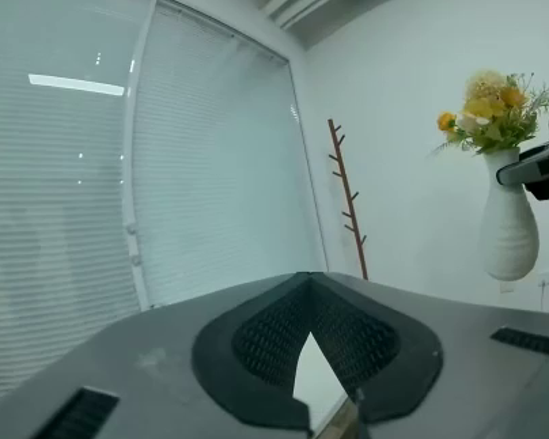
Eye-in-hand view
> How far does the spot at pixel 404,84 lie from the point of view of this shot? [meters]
I'd say 0.963 m.
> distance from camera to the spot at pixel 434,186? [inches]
Roughly 38.5 in.
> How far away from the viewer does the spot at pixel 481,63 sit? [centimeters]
About 60.2 cm from the camera.
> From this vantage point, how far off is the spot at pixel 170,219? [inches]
28.9 in.
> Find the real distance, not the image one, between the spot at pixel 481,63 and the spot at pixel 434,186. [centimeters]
roughly 84.7 cm
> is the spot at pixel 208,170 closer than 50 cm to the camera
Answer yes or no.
No.
